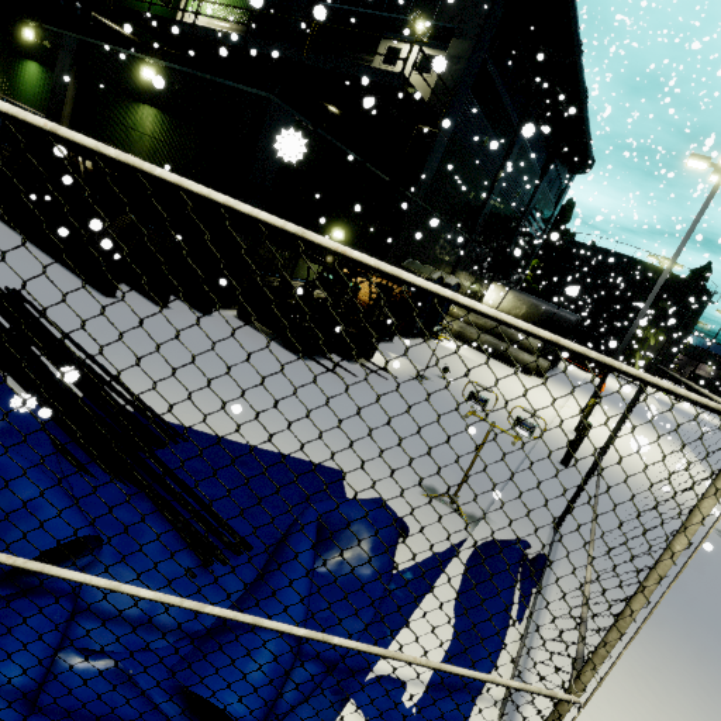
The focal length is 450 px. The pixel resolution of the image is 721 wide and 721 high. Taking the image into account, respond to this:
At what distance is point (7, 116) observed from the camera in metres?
1.32

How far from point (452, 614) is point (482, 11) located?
18435mm

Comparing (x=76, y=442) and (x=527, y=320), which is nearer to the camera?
(x=76, y=442)

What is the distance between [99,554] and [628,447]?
1639 cm

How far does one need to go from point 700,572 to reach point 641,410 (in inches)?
839

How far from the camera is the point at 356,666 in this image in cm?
363

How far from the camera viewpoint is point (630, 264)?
49.9m

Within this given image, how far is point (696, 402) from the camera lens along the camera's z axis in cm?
176

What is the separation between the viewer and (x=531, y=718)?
12.3 ft

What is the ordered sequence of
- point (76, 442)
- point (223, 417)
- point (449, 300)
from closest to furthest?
point (449, 300), point (76, 442), point (223, 417)

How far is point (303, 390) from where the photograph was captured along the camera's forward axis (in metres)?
8.84

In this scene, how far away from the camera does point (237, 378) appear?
26.7ft

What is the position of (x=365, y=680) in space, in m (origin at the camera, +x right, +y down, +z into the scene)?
(0.04, 2.45, 3.47)

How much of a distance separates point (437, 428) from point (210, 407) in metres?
5.07

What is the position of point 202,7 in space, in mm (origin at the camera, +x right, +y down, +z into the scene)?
(-7753, -17297, 22089)

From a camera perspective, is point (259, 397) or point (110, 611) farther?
point (259, 397)

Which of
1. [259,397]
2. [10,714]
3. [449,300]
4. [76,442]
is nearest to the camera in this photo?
[449,300]

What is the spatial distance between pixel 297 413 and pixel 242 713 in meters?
5.27

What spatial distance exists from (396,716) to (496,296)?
2730cm

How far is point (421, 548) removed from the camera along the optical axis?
221 inches

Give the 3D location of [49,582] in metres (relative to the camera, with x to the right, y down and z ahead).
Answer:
(-2.18, 1.56, 3.21)

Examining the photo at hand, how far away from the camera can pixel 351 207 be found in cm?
1461
